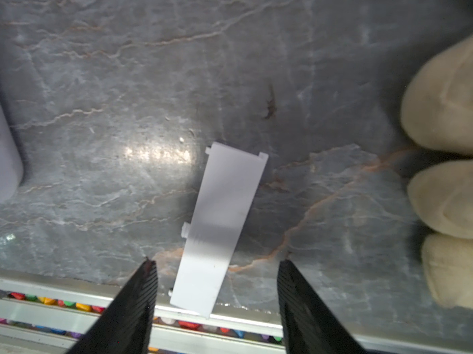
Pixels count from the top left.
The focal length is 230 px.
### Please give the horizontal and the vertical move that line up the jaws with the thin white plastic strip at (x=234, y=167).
right: 0.8 cm / up: 3.5 cm

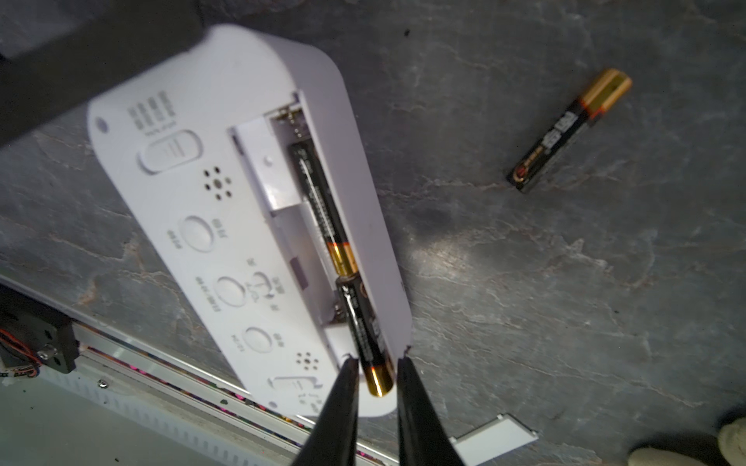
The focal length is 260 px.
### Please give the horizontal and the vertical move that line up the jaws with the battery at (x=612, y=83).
right: 7.4 cm / up: 8.9 cm

